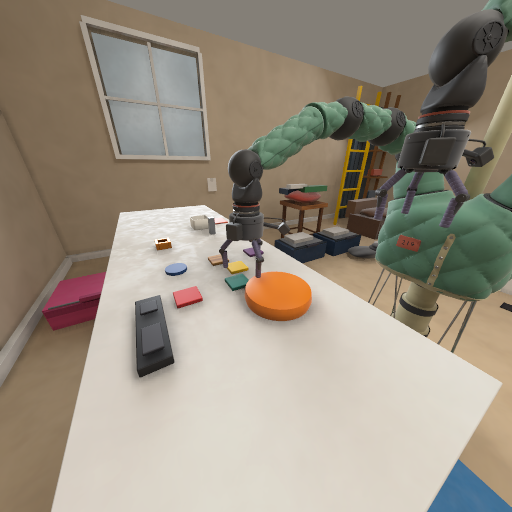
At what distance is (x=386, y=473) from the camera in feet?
0.666

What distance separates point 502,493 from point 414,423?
1256 mm

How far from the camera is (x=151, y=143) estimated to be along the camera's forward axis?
2.549 meters

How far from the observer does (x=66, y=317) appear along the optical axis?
1567 mm

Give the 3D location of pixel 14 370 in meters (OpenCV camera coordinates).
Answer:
(-1.556, 0.738, 1.261)

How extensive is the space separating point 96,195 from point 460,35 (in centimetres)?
327.9

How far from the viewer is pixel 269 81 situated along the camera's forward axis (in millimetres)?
3031

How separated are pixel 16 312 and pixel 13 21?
260.3 cm

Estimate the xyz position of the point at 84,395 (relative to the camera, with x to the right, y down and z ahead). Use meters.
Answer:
(-0.235, 0.191, 0.269)

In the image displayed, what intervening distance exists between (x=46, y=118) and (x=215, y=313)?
3.141 meters

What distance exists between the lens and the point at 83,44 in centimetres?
201.9

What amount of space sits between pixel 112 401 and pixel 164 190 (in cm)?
308.7

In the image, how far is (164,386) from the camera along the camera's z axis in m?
0.280

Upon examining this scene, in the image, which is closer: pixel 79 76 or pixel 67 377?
pixel 67 377

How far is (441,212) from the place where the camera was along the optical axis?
597mm

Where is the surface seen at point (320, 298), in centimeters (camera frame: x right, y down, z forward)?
(15.3, 10.1, 46.6)

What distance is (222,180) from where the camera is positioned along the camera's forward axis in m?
3.244

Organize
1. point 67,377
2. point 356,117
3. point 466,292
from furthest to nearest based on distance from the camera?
point 67,377, point 466,292, point 356,117

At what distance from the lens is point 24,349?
140.2cm

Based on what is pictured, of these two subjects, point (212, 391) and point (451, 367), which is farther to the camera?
point (451, 367)

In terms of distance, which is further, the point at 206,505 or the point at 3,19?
the point at 3,19

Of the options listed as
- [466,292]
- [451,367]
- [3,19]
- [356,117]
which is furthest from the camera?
[3,19]

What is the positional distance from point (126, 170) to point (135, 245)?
2.458 meters
